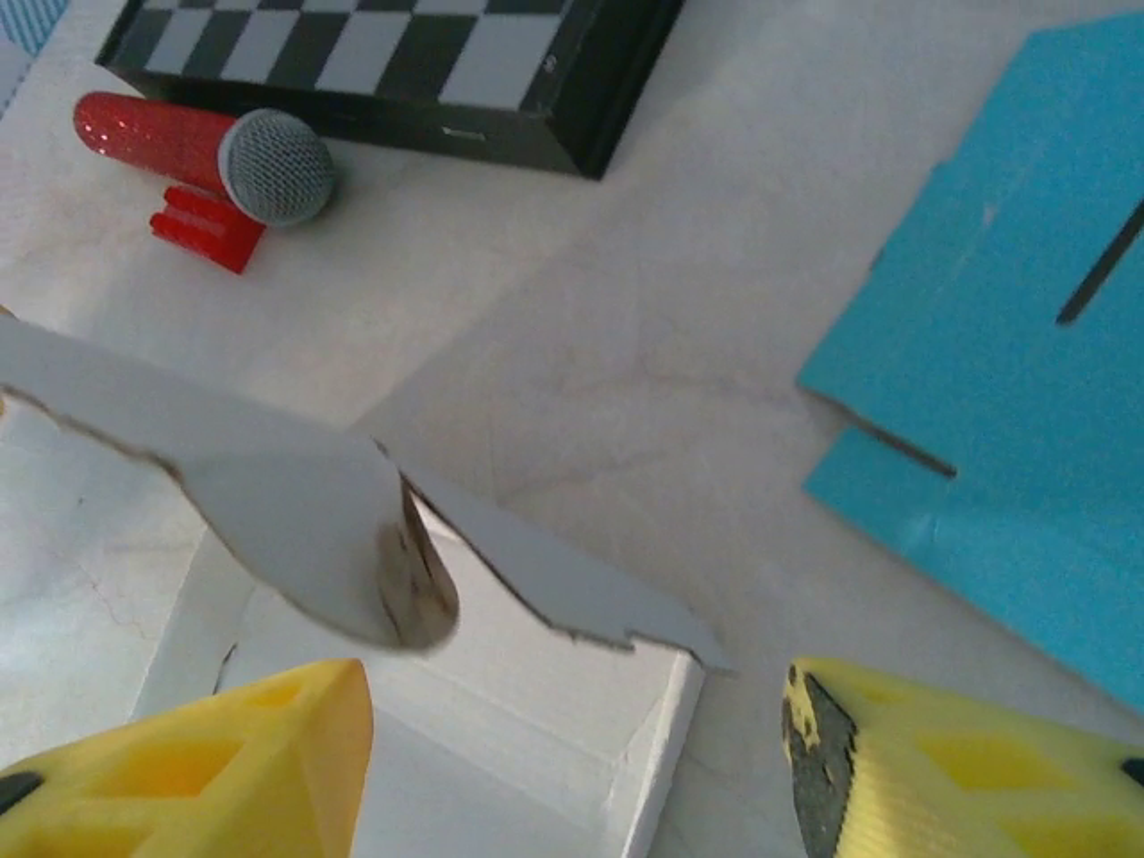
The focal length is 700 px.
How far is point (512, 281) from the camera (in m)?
0.284
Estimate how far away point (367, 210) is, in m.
0.337
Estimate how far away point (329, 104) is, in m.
0.321
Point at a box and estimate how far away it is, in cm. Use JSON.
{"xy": [510, 81], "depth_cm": 25.8}
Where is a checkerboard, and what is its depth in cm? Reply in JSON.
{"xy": [447, 52], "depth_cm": 27.9}
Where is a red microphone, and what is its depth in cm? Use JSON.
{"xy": [263, 159], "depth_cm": 31.3}
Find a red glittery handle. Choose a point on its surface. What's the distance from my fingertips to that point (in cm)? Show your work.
Where the fingertips would meet: pixel (574, 696), depth ≈ 9.3 cm
Red glittery handle: pixel (161, 138), depth ≈ 36.8 cm
Forward = object depth - fingertip depth = 36.8 - 9.3 = 27.5 cm
Right of the fingertips ≈ -21.4 cm
Down from the fingertips ≈ -19.0 cm
Straight-line distance = √(forward² + right² + down²) = √(27.5² + (-21.4)² + (-19.0)²) = 39.7 cm
